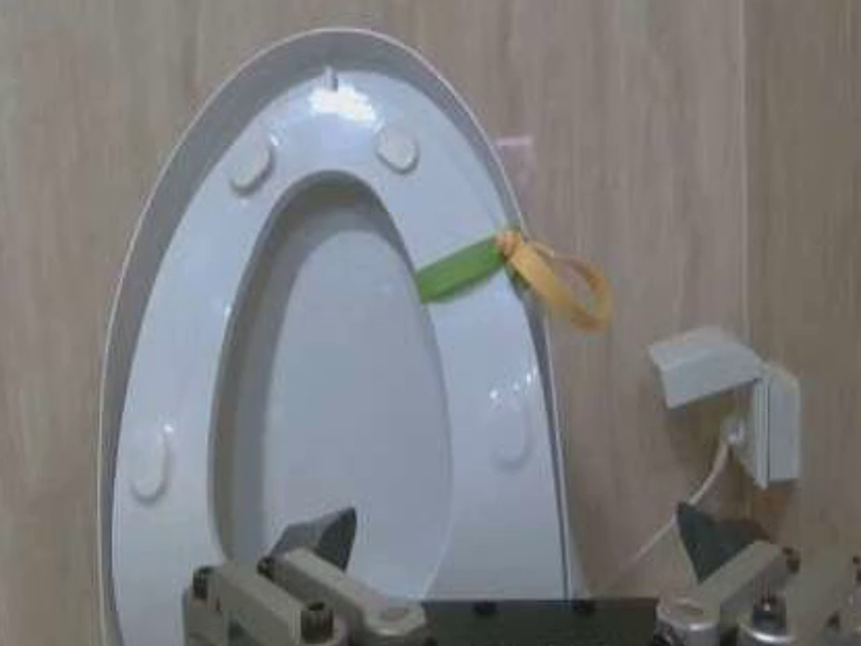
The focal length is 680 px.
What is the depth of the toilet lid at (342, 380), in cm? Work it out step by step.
Physical size ≈ 37.1 cm
Edge pixels: (103, 403), (547, 362)
Size in the image = √((547 − 103)² + (403 − 362)²) = 446 px
Distance from the camera = focal length × physical size ÷ size in the image = 680 × 37.1 ÷ 446 = 56.6 cm
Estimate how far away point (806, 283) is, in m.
0.742
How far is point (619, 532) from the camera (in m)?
0.943
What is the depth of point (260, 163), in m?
0.588
